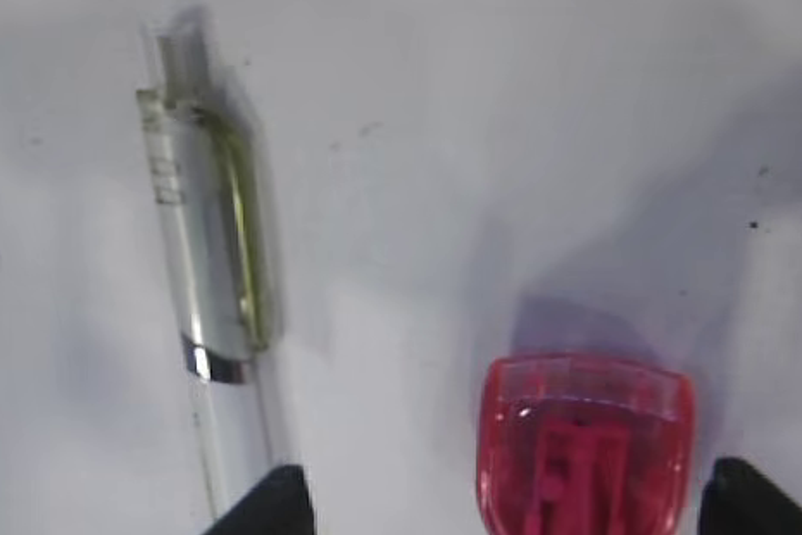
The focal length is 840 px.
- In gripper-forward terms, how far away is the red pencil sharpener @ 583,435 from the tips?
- 2.2 cm
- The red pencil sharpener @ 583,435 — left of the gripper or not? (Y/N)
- N
